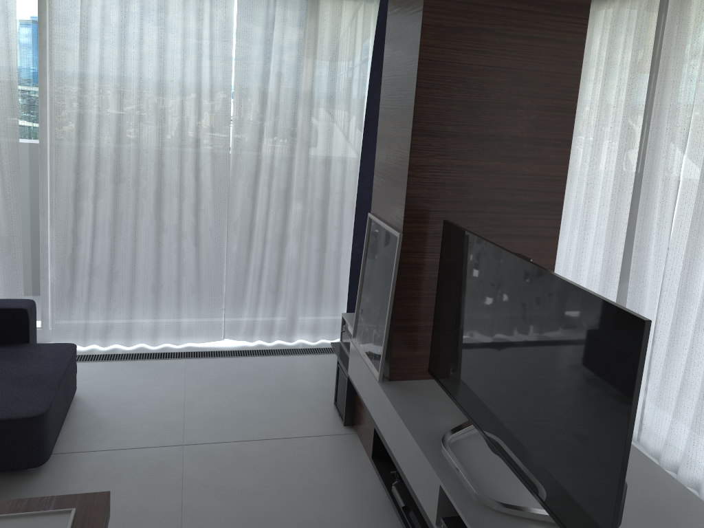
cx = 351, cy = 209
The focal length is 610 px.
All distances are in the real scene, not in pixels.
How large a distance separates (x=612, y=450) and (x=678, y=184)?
1989mm

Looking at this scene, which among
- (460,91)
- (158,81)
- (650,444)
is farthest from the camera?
(158,81)

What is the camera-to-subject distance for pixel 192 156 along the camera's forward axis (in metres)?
4.04

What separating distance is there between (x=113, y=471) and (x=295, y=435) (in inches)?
35.6

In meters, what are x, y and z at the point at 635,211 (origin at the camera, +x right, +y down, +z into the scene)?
(1.59, 0.01, 3.41)

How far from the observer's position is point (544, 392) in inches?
73.1

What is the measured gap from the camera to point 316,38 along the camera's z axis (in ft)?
13.4

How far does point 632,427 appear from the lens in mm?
1503

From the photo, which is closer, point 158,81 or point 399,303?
point 399,303

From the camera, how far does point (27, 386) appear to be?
2.93 metres

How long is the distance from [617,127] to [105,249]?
10.9 ft

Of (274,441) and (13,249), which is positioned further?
(13,249)

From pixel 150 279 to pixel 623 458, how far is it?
10.9 feet

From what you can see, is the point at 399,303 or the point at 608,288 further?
the point at 608,288

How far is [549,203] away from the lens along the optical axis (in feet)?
9.35

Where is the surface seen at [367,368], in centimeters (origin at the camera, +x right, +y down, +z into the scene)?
(8, 77, 295)

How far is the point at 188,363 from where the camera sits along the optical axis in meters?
3.99

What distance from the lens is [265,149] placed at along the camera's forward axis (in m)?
4.19

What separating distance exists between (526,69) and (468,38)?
0.31m

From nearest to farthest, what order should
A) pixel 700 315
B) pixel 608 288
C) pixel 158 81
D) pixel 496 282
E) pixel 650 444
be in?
pixel 496 282 < pixel 700 315 < pixel 650 444 < pixel 608 288 < pixel 158 81

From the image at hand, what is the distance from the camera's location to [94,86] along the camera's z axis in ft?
12.6

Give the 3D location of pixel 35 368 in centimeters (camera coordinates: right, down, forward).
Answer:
(-161, 81, 309)

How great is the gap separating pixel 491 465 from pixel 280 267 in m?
2.38
